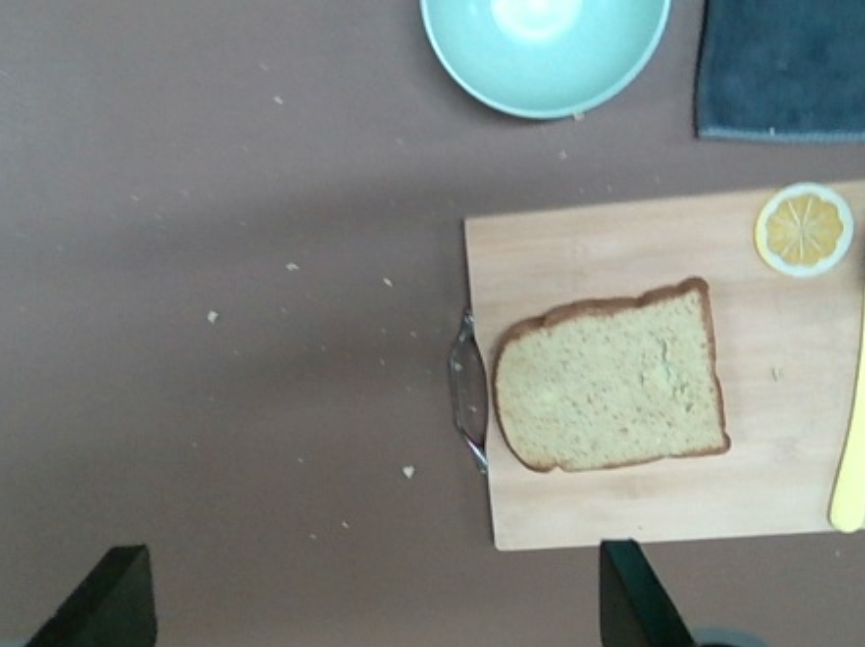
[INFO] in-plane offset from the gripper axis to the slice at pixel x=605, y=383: 0.126 metres right, 0.044 metres down
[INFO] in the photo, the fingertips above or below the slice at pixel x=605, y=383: below
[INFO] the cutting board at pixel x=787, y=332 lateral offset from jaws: 0.243 metres right
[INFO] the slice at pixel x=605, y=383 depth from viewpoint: 0.482 metres
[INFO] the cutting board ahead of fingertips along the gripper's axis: 0.317 metres
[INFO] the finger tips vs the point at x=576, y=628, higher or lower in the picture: higher
